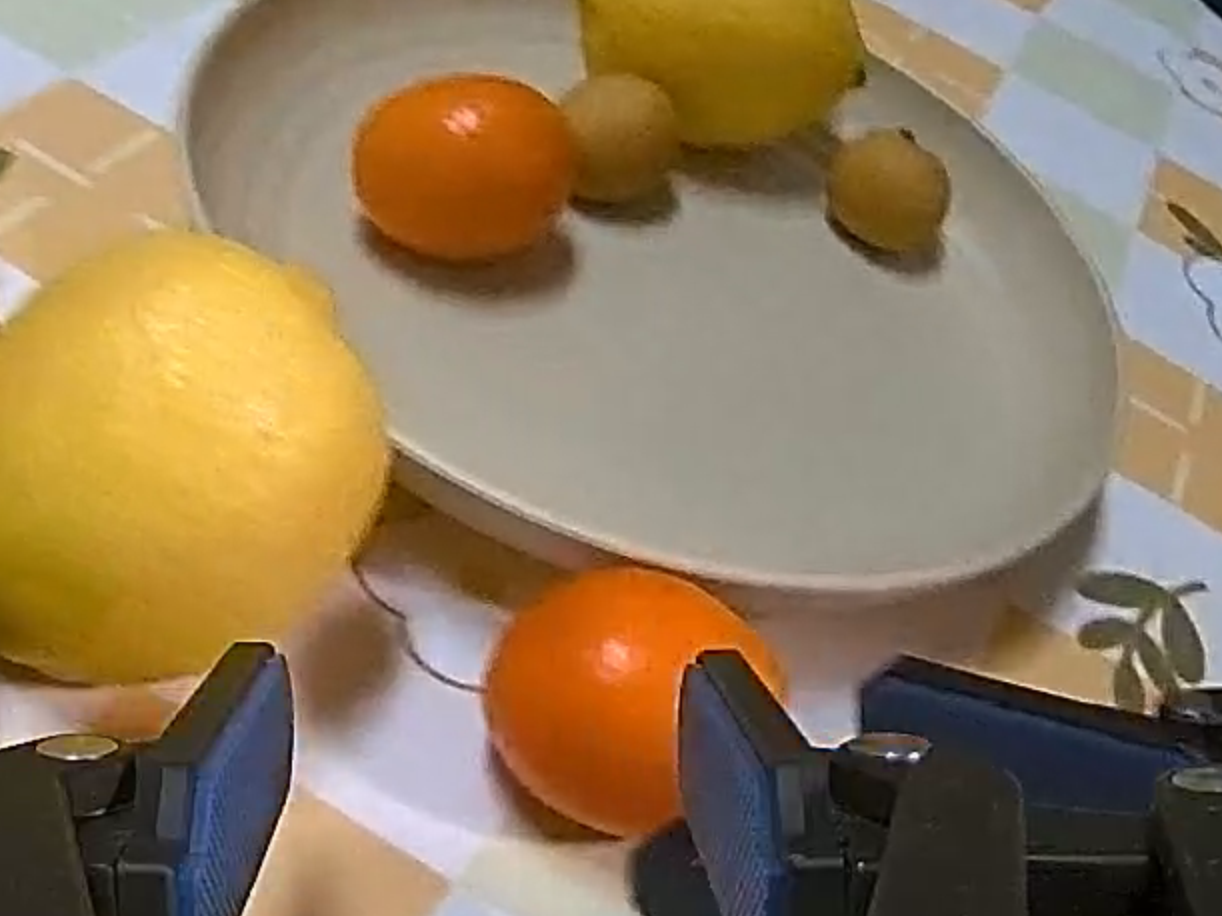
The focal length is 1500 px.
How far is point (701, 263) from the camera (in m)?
0.311
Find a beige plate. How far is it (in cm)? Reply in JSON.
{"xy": [715, 399], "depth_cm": 28.1}
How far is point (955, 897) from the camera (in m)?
0.081
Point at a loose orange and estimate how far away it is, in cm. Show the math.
Position in the image: (605, 709)
Edges: (526, 801), (699, 586)
Size in the image = √((699 − 526)² + (801 − 586)²) = 276 px
True size ≈ 3.8 cm
Distance from the camera = focal length × true size / size in the image = 1500 × 3.8 / 276 = 20.7 cm
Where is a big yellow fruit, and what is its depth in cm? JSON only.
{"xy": [165, 459], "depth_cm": 17.9}
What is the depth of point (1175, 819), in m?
0.088
